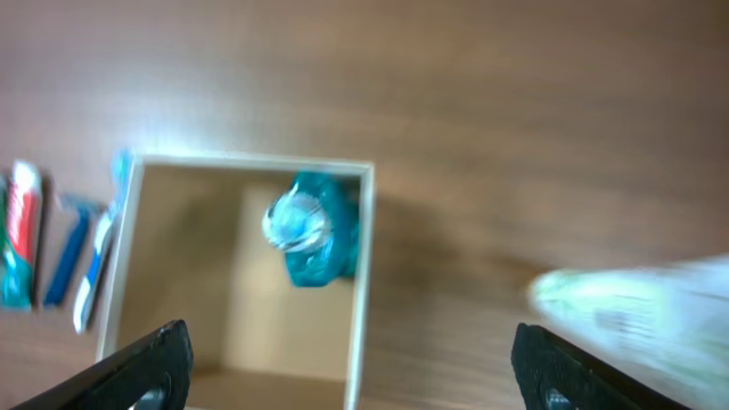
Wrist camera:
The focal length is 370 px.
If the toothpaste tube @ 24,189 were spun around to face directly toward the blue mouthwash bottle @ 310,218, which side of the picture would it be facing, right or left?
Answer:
Right.
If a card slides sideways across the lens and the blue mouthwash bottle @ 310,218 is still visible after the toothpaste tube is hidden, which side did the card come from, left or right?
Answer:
Left.
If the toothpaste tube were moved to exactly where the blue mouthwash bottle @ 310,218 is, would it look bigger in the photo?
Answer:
Yes.
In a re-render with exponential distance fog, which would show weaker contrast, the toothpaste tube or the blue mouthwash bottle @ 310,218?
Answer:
The toothpaste tube.
